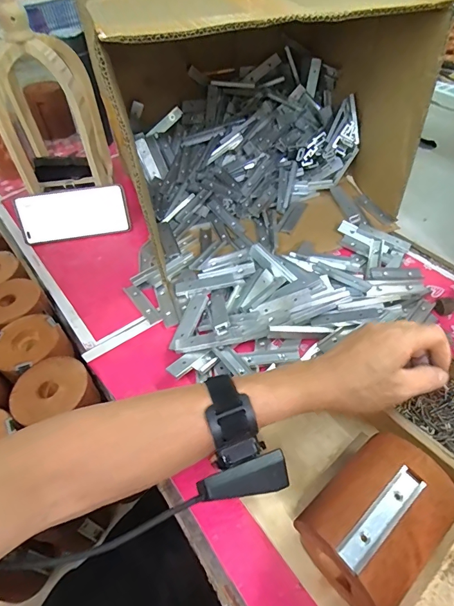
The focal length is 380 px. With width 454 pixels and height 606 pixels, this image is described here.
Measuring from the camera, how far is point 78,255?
0.603m

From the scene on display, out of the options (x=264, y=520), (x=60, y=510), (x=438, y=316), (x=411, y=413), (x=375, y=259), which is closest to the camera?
(x=60, y=510)

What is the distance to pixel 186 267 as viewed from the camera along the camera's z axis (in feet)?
1.788

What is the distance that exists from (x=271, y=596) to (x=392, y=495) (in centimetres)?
12.9

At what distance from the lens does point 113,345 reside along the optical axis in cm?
48.5

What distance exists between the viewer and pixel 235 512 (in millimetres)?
354

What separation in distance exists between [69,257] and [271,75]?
478mm

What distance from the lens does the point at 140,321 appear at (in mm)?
502

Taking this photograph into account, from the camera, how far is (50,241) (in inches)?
24.35

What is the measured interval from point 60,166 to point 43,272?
191mm

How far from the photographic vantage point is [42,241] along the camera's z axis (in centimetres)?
61.8

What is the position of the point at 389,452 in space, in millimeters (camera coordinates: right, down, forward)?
(123, 113, 294)

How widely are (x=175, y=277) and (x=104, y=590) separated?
1.158 ft

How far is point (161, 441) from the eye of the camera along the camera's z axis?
10.92 inches

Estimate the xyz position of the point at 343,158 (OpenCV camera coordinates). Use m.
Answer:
(0.198, -0.245, 0.635)

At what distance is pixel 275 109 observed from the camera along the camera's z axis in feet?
2.242

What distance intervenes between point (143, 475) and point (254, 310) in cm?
22.8

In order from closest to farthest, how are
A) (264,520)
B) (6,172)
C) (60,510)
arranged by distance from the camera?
(60,510) → (264,520) → (6,172)

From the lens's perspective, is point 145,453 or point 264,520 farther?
point 264,520

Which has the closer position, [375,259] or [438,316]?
[438,316]

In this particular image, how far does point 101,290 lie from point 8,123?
0.258 meters

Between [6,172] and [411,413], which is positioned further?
[6,172]

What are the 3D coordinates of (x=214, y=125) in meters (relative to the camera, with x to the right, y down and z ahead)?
(-0.023, -0.336, 0.709)
